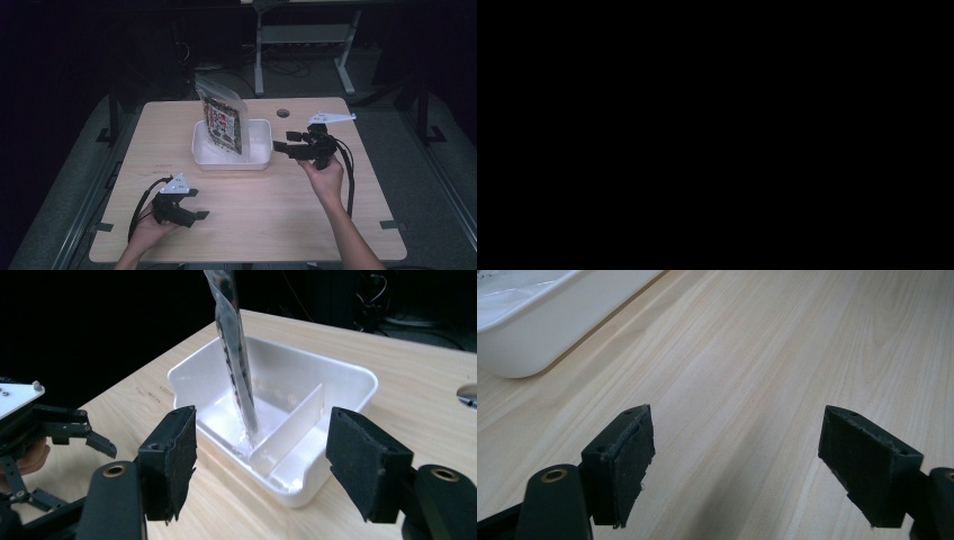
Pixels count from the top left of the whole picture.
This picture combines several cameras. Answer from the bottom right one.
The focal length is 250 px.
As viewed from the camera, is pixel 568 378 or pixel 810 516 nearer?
pixel 810 516

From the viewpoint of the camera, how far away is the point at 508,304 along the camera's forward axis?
191mm

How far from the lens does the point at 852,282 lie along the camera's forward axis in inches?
9.50

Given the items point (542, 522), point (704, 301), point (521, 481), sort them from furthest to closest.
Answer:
point (704, 301), point (521, 481), point (542, 522)

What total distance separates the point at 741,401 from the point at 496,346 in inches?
5.75

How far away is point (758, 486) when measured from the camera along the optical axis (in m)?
0.143

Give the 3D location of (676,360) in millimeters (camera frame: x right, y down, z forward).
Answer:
(-29, -33, 181)

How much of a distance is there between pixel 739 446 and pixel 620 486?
0.319 feet

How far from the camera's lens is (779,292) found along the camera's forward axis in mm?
226

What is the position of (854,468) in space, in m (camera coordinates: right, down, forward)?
(0.047, 0.021, 0.081)

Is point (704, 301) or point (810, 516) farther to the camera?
point (704, 301)

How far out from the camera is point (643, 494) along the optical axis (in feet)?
0.449

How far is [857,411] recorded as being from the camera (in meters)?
0.173

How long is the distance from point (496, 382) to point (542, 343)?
0.047 meters

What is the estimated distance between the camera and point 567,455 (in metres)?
0.144

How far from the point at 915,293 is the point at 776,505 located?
0.833 feet

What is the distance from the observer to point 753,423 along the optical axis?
162 millimetres

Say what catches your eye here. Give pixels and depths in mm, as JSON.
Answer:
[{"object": "tray", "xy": [545, 325], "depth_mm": 144}]
